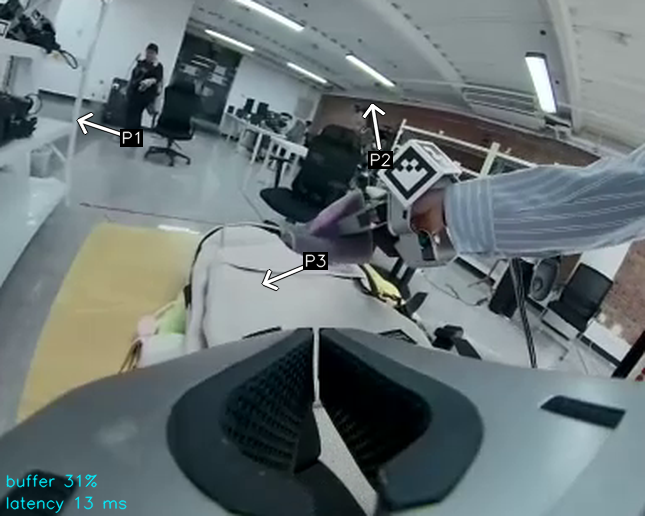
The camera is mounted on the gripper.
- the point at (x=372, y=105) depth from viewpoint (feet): 16.2
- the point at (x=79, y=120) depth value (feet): 7.9
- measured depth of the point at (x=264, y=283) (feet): 1.0
